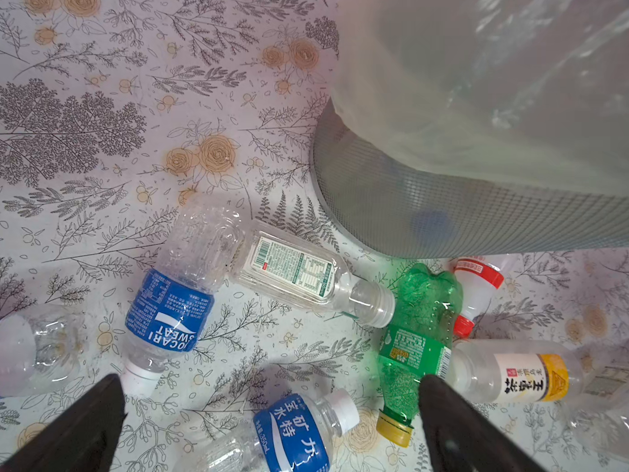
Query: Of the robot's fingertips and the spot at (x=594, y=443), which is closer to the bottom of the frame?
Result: the spot at (x=594, y=443)
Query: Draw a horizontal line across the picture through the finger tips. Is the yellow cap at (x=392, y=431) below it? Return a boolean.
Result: true
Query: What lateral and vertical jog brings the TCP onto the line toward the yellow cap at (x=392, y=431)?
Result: 11.3 centimeters to the right and 20.4 centimeters down
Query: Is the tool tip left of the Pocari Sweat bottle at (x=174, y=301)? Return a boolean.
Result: false
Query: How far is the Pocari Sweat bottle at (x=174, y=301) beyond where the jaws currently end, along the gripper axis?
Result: 12.8 centimeters
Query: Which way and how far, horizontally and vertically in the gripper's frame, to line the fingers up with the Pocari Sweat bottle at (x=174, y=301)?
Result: 7.7 centimeters to the left and 7.5 centimeters down
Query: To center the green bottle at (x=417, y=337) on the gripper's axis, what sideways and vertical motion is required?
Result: 13.9 centimeters to the right and 13.7 centimeters down
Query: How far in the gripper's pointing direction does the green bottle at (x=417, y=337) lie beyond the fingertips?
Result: 14.8 centimeters
